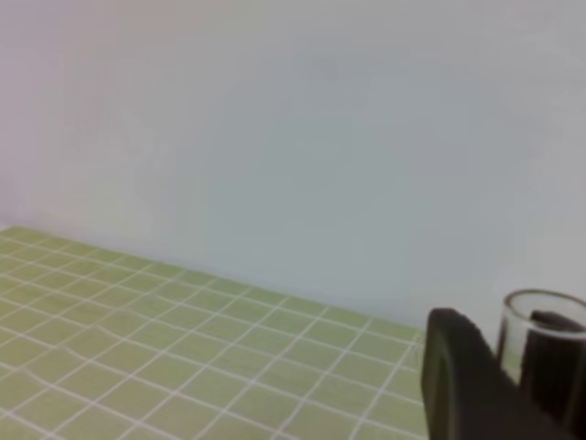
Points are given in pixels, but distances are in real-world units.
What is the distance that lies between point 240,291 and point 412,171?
0.230 meters

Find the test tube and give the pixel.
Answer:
(542, 344)

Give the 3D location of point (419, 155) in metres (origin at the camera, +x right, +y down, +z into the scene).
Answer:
(0.120, -0.071, 0.487)

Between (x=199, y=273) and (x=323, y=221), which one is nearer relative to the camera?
(x=323, y=221)

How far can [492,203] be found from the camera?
46.9 cm

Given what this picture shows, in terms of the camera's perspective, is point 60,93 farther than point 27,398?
Yes

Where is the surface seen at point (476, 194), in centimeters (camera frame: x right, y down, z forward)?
(16.4, -3.5, 47.3)

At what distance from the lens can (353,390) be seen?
1.448 feet

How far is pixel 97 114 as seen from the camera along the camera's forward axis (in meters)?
0.678

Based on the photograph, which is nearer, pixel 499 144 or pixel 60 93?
pixel 499 144

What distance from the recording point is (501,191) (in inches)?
18.21

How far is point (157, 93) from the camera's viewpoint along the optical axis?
61.9 cm

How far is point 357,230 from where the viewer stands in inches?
21.33

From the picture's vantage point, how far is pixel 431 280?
0.518m

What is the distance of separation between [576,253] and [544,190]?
0.186ft

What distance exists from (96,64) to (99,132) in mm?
80

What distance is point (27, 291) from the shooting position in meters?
0.615

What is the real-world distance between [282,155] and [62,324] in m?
0.271
